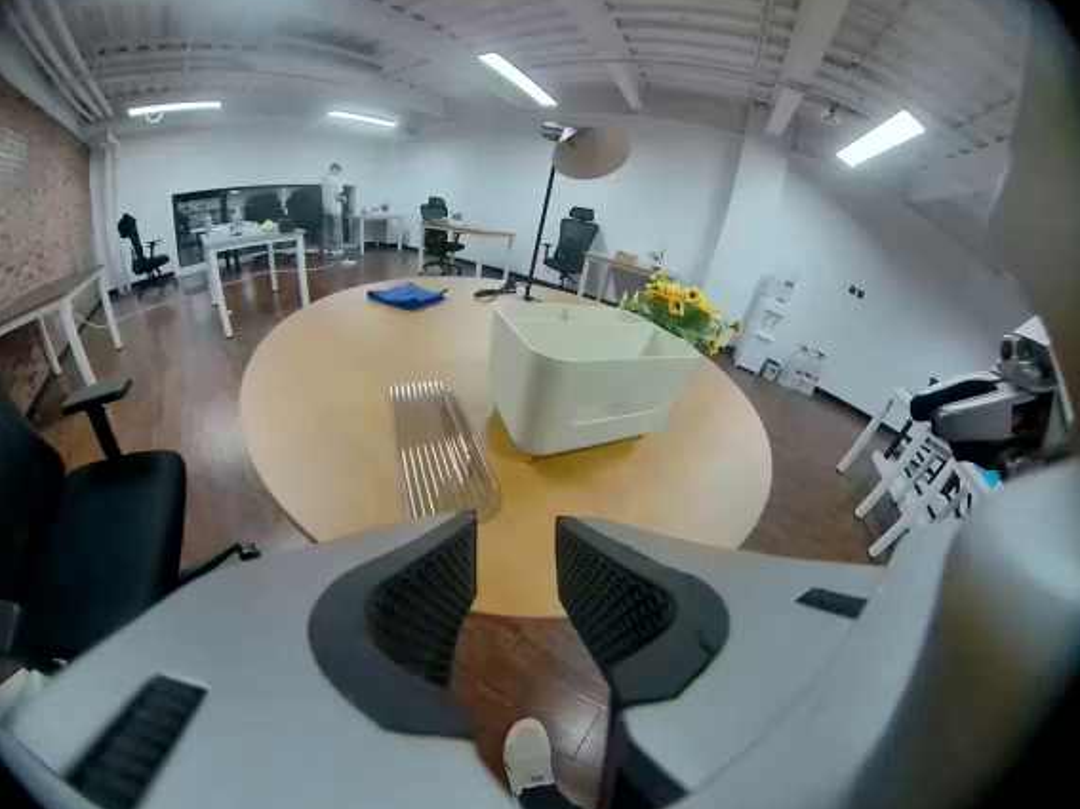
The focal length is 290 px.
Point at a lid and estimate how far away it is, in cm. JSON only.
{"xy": [437, 448], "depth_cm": 27.9}
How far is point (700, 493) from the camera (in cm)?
27.5
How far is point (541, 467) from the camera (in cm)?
28.1
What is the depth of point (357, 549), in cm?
7.6
